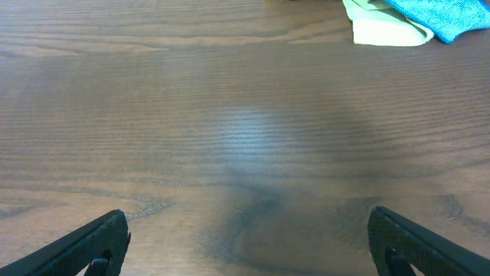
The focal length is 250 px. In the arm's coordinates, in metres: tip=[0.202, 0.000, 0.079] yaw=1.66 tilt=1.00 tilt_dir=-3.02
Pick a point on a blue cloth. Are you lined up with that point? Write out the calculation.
Blue cloth: pixel (452, 18)
Going straight down, the gripper lands at: (249, 257)
Gap right in the picture ≈ 0.210 m
Gap up in the picture ≈ 0.217 m
Picture right, in the arm's axes = (cos(yaw), sin(yaw)) = (cos(1.66), sin(1.66)) = (-0.089, 0.996)
Picture up, in the arm's axes = (-sin(yaw), cos(yaw)) = (-0.996, -0.089)
Move = gap right × picture right + gap up × picture up = 0.210 × (-0.089, 0.996) + 0.217 × (-0.996, -0.089) = (-0.235, 0.190) m
Target = tip + move = (0.202, 0.000) + (-0.235, 0.190) = (-0.033, 0.190) m
Length of the move = √((-0.235)² + 0.190²) = 0.302 m
Lined up (within 0.02 m)? 0.302 ≥ 0.02, so no
